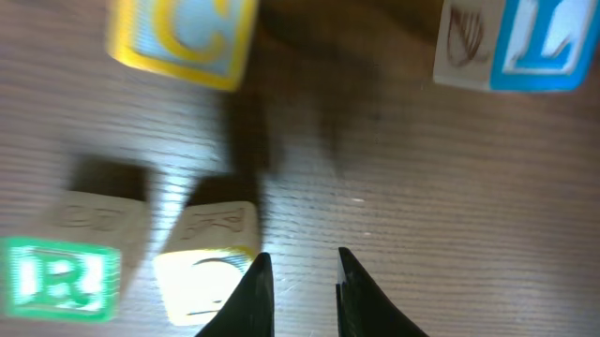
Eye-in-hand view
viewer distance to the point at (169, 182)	11.6 cm.
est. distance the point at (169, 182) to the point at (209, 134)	2.5 cm.
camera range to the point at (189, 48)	7.4 cm.
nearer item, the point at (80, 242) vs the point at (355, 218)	The point at (80, 242).
